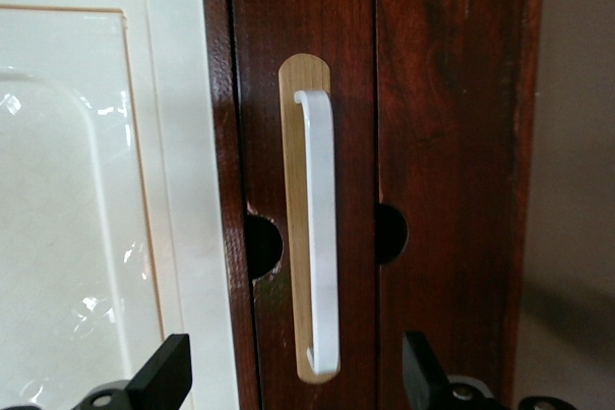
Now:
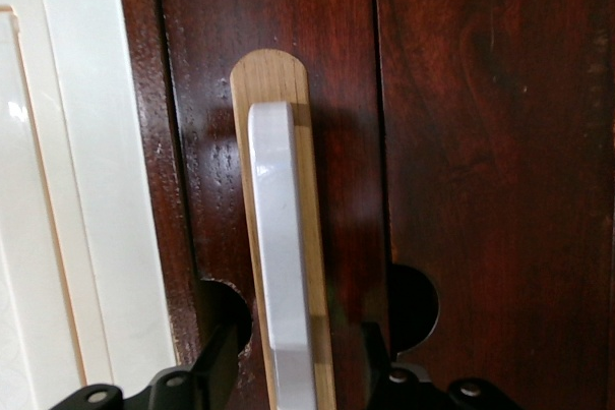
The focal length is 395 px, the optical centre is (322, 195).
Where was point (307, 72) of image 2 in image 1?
[330, 71]
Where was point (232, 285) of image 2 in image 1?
[271, 219]
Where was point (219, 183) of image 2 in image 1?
[265, 145]
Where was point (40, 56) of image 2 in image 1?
[142, 47]
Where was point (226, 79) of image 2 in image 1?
[275, 73]
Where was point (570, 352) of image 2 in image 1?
[486, 264]
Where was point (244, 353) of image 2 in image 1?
[276, 269]
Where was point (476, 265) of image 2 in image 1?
[431, 205]
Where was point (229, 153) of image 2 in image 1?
[273, 124]
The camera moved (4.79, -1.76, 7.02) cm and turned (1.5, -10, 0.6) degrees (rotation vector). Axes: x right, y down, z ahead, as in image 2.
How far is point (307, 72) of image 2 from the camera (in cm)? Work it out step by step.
Match in image 1: (330, 71)
Lens distortion: small
With the camera's turn undone = (330, 71) rotated by (-1.5, 10, -0.6) degrees = (398, 80)
Parallax in x = 398 - 307 = 91 px
Pixels from centre = 398 - 322 = 76 px
Depth = (focal length · move right - pixels from centre · move ahead) / parallax = (395 · 4.79 - 76 · 7.02) / 91 = (1892.05 - 533.52) / 91 = 1358.53 / 91 = 14.9 cm
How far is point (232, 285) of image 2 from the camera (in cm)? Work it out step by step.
Match in image 1: (271, 219)
Lens distortion: small
With the camera's turn undone = (271, 219) rotated by (-1.5, 10, -0.6) degrees = (341, 229)
Parallax in x = 341 - 232 = 109 px
Pixels from centre = 341 - 322 = 19 px
Depth = (focal length · move right - pixels from centre · move ahead) / parallax = (395 · 4.79 - 19 · 7.02) / 109 = (1892.05 - 133.38) / 109 = 1758.67 / 109 = 16.1 cm
